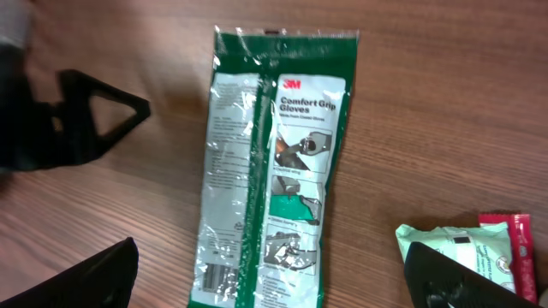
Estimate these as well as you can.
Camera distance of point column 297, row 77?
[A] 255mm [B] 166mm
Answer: [A] 255mm
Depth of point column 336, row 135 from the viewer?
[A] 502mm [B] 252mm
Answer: [B] 252mm
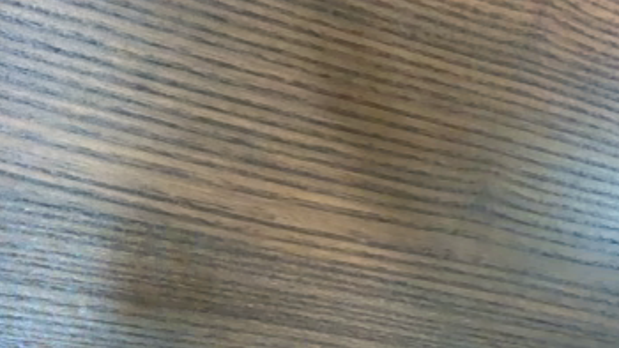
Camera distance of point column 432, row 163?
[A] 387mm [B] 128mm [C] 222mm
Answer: [B] 128mm
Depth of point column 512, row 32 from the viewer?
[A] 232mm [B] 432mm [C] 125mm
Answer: [C] 125mm
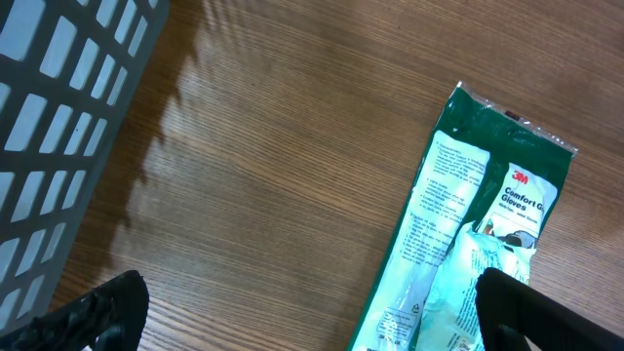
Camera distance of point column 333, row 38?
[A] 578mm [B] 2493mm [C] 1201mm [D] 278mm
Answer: [D] 278mm
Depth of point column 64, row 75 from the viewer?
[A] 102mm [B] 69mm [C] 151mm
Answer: [C] 151mm
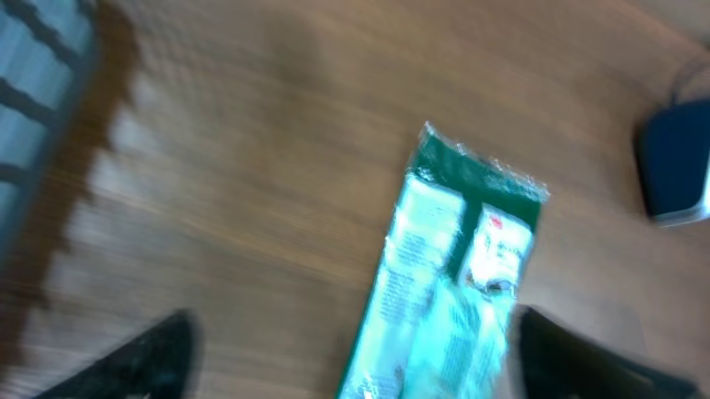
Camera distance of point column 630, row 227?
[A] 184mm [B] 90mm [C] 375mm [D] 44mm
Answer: [C] 375mm
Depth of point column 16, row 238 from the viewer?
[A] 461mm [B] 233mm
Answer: [B] 233mm
